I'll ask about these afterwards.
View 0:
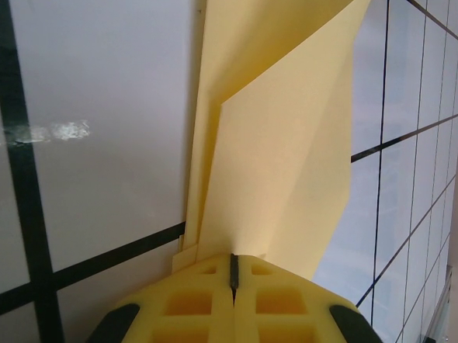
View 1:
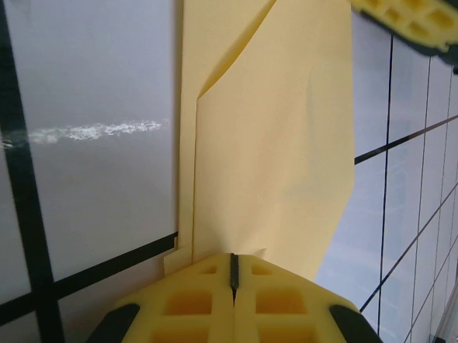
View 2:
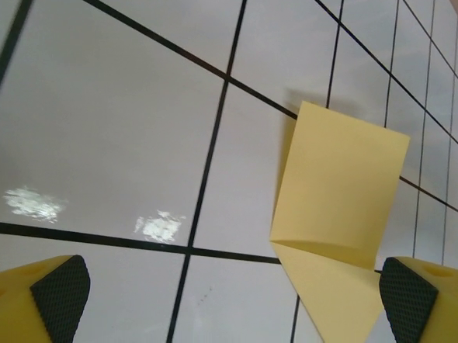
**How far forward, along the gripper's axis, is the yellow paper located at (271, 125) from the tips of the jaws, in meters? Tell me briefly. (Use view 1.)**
Looks like 0.03 meters.

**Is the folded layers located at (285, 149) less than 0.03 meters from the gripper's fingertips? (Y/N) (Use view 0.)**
N

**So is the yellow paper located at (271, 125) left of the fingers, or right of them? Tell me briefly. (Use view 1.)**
From what I can see, right.

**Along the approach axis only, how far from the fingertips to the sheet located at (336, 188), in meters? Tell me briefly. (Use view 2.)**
Close to 0.12 meters.

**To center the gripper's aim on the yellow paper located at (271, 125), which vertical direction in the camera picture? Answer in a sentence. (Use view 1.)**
Shift up.

